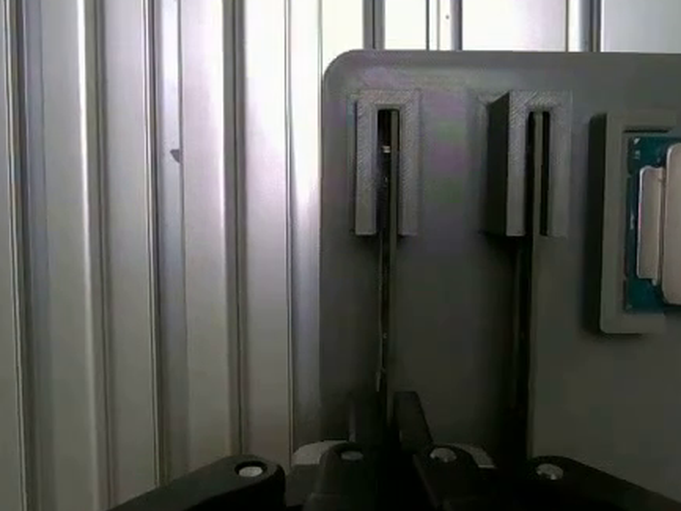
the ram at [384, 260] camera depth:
17.0 centimeters
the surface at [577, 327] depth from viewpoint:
17.3 centimeters
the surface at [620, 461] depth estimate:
17.6 centimeters
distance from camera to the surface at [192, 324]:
18.3 centimeters
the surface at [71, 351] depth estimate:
18.4 centimeters
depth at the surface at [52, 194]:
18.0 centimeters
